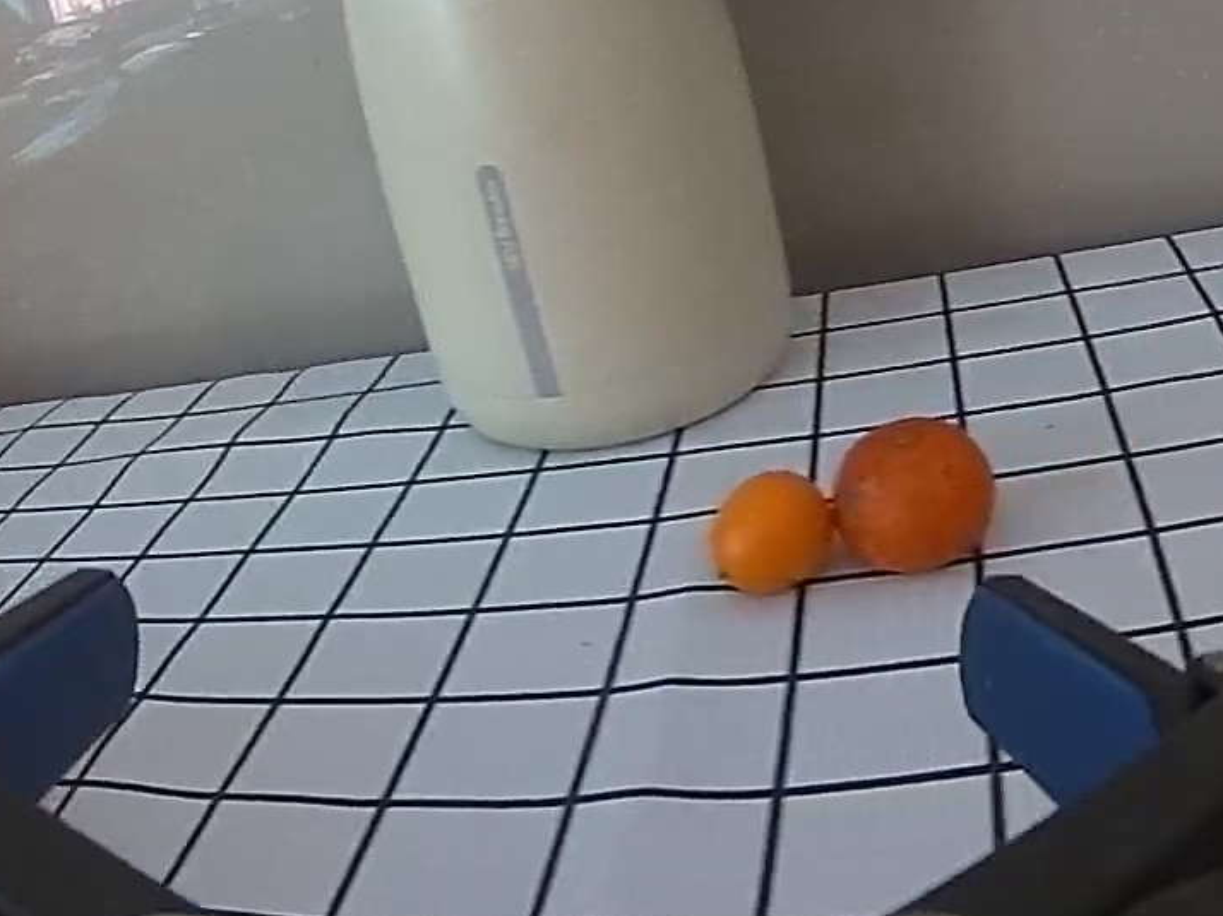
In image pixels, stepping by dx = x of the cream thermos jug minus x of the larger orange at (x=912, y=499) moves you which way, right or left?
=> left
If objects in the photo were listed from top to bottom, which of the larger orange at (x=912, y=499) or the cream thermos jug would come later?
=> the larger orange
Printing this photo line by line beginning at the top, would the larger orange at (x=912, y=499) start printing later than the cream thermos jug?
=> yes
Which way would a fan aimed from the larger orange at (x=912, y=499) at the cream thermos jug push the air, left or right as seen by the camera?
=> left
